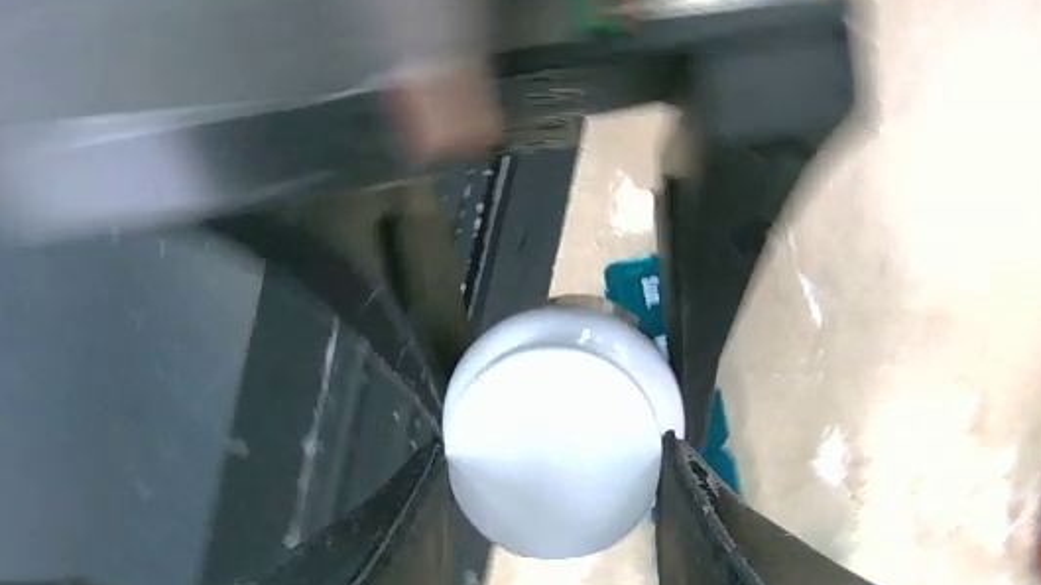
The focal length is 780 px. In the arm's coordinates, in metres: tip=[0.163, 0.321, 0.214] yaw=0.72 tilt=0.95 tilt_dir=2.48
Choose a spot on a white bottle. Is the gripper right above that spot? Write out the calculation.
White bottle: at (559, 400)
Going straight down, the gripper lands at: (557, 457)
Gap right in the picture: about 0.004 m
Gap up in the picture: about 0.011 m
Picture right, in the arm's axes = (cos(yaw), sin(yaw)) = (cos(0.72), sin(0.72)) = (0.752, 0.659)
Picture up, in the arm's axes = (-sin(yaw), cos(yaw)) = (-0.659, 0.752)
Move = gap right * picture right + gap up * picture up = 0.004 * (0.752, 0.659) + 0.011 * (-0.659, 0.752) = (-0.004, 0.011) m
Goal = tip + move = (0.163, 0.321) + (-0.004, 0.011) = (0.159, 0.332) m
Length of the move = sqrt((-0.004)^2 + 0.011^2) = 0.012 m
Lined up (within 0.02 m)? 0.012 < 0.02, so yes
